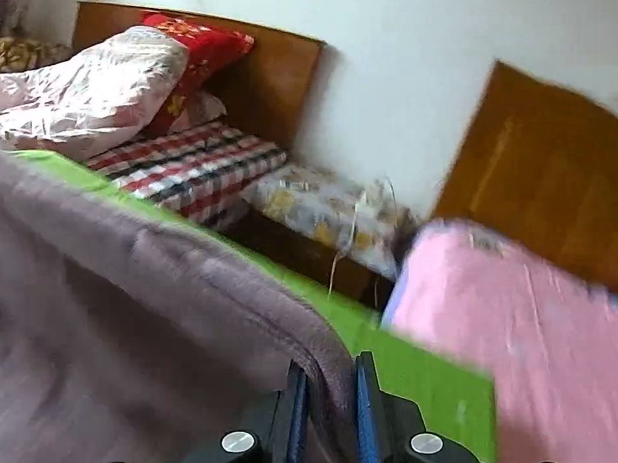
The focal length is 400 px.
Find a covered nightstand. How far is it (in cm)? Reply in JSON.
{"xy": [327, 208], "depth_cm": 127.0}
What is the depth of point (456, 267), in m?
0.961
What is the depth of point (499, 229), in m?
1.313
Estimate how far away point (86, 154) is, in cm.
96.3
